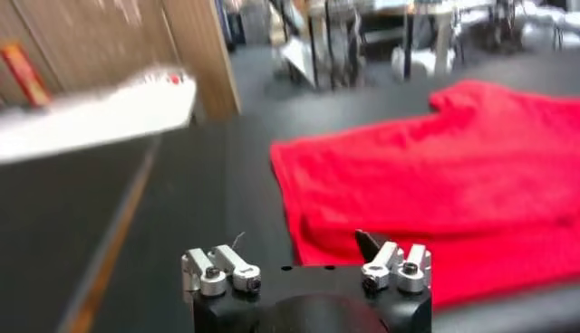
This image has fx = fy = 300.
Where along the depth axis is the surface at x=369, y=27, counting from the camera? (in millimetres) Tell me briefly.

The camera depth at the surface at x=369, y=27 is 3861 mm.

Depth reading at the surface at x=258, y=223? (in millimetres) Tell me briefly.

The camera depth at the surface at x=258, y=223 is 366 mm.

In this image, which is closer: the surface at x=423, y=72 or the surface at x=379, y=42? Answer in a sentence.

Depth-wise, of the surface at x=423, y=72 and the surface at x=379, y=42, the nearer is the surface at x=423, y=72.

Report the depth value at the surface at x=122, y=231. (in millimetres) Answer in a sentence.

Measured from the camera, the surface at x=122, y=231 is 390 mm away.

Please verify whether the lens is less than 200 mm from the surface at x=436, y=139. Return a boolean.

false

